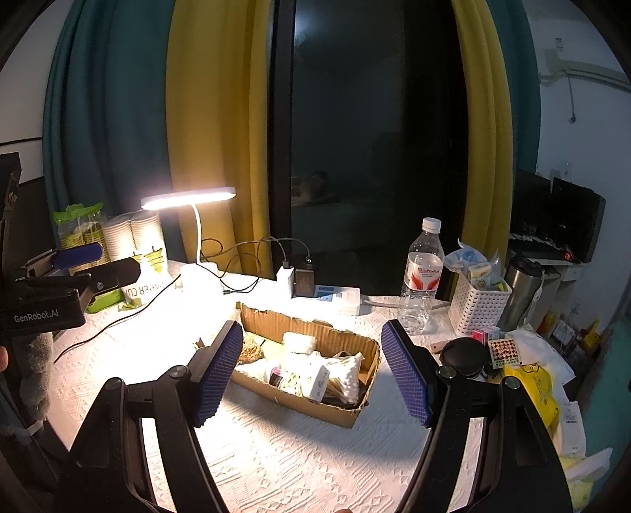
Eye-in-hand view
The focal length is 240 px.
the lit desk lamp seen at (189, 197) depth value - 33.2 cm
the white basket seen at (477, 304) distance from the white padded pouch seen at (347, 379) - 29.5 cm
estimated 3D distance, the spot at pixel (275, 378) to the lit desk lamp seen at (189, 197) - 29.6 cm
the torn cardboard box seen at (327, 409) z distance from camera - 24.9 cm
